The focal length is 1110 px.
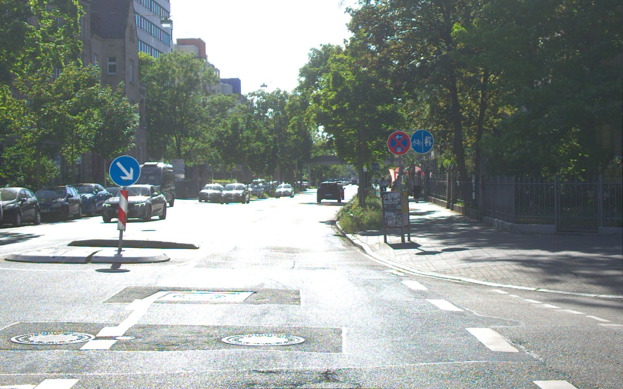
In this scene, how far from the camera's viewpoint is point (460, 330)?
37.0 ft

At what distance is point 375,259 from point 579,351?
12.8 m

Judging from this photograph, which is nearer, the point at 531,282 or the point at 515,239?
the point at 531,282

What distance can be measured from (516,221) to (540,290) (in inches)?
536

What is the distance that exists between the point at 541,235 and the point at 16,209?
20830 millimetres

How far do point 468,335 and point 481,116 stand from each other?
118ft

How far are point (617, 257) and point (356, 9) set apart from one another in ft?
83.7

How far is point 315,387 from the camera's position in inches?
324

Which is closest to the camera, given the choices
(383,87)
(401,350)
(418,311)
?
(401,350)

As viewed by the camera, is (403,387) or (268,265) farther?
(268,265)

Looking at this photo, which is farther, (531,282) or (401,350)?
(531,282)

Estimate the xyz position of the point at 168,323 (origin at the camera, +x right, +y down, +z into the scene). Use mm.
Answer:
(-1495, 1405, 11789)

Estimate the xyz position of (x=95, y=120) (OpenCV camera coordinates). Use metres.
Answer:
(-10.10, -3.28, 52.50)

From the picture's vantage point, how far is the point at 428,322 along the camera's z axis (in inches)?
465

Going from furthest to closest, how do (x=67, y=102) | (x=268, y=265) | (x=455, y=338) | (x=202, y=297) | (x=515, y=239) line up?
(x=67, y=102) → (x=515, y=239) → (x=268, y=265) → (x=202, y=297) → (x=455, y=338)

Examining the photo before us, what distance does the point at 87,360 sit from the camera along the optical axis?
921 centimetres

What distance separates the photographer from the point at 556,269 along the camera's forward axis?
18.2 m

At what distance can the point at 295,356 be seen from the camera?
9.43 meters

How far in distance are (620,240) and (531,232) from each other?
13.2 feet

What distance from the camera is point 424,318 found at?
476 inches

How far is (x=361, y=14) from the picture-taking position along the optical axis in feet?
150

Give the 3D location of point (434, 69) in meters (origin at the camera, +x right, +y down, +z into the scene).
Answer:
(4.84, -4.67, 43.10)

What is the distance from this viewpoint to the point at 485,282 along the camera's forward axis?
55.6ft
